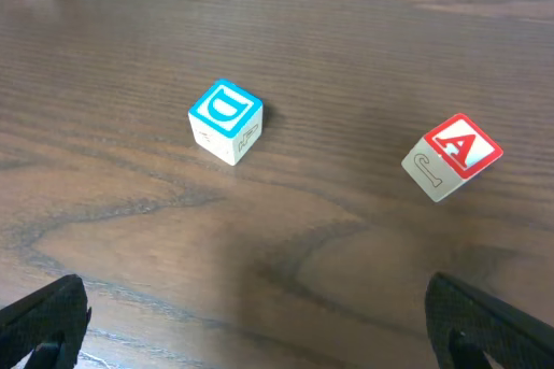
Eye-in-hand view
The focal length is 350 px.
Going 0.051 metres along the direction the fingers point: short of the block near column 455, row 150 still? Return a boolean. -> True
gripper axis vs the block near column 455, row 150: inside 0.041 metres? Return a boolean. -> False
